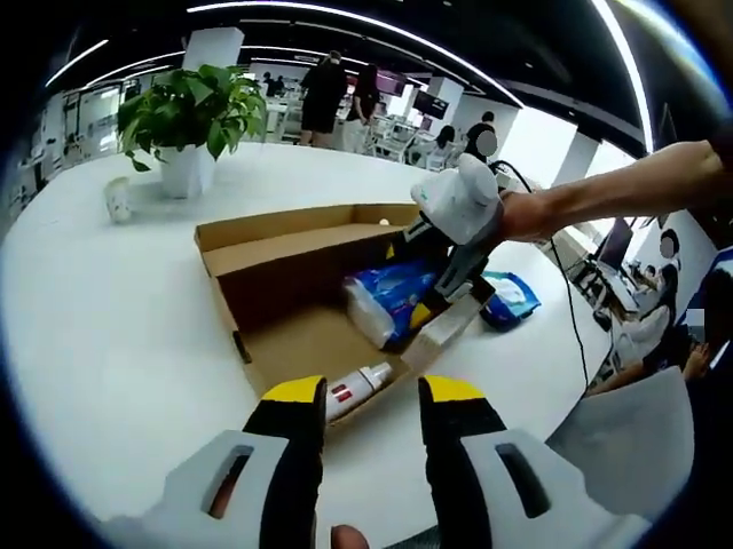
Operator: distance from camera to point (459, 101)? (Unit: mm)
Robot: 5380
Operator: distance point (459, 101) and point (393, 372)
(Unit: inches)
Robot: 299.2
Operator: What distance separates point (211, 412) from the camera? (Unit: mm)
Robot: 160
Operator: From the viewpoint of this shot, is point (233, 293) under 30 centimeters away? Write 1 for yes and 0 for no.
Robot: 1
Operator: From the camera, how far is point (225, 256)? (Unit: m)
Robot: 0.244
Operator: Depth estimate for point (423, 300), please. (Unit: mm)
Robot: 277
